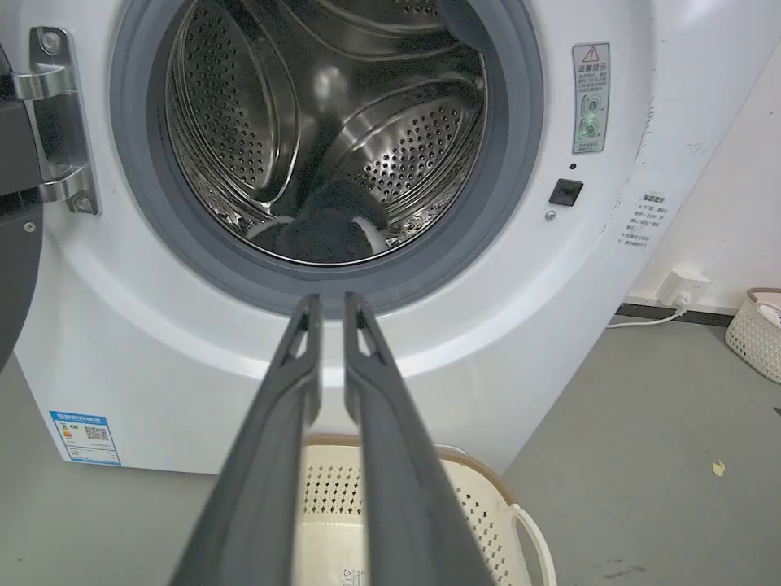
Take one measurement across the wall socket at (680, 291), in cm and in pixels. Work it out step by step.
Physical size ≈ 10.3 cm
Endpoints: (671, 305), (694, 271)
Apparent size = sqrt((694 - 671)^2 + (305 - 271)^2) = 41 px
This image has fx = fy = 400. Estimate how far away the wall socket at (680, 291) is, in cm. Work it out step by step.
Depth = focal length * physical size / apparent size = 400 * 10.3 / 41 = 100.5 cm
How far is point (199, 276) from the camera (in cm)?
38.5
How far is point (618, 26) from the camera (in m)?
0.264
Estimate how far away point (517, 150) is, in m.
0.314
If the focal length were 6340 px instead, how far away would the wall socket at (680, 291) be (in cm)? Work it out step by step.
Depth = focal length * physical size / apparent size = 6340 * 10.3 / 41 = 1592.7 cm
